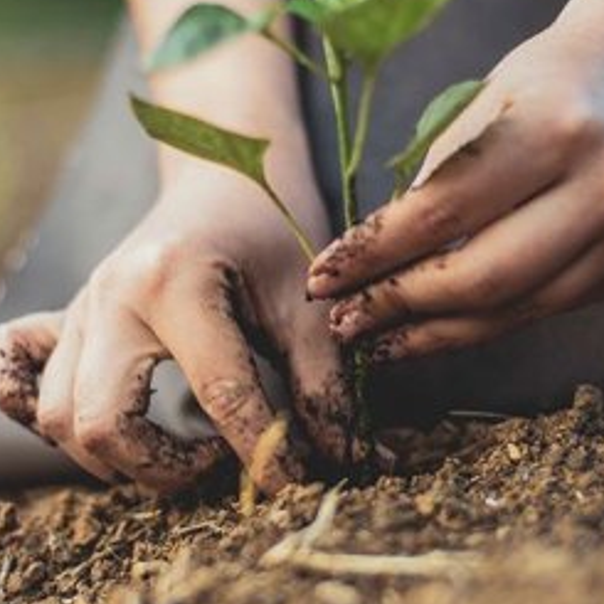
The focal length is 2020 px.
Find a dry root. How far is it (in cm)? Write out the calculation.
Position in the image: (358, 563)
Opposite edges: (267, 550), (472, 568)
Size in the image = sqrt((472 - 267)**2 + (568 - 550)**2) = 206 px
Real size ~ 5.4 cm
Distance = focal length * real size / size in the image = 2020 * 5.4 / 206 = 53.0 cm
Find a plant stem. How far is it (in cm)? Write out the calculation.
Position in the image: (348, 218)
Opposite edges: (324, 40), (363, 469)
Size in the image = sqrt((363 - 324)**2 + (469 - 40)**2) = 431 px
Real size ~ 12.7 cm
Distance = focal length * real size / size in the image = 2020 * 12.7 / 431 = 59.5 cm
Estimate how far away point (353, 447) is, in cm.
61.9
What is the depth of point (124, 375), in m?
0.609
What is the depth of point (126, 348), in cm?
61.2
